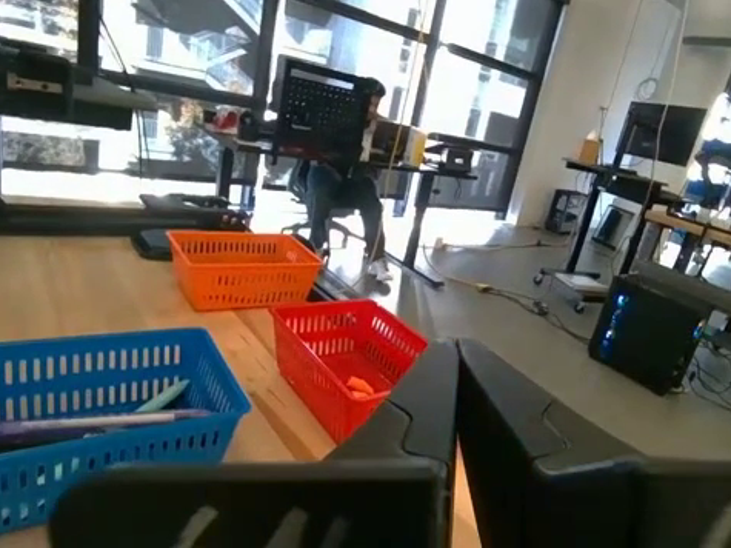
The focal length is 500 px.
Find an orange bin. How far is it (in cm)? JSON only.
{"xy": [240, 270], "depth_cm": 52.7}
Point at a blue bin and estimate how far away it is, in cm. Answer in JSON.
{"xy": [83, 376], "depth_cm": 33.2}
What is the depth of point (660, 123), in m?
3.28
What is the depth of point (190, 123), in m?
3.43
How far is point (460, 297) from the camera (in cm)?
335.9
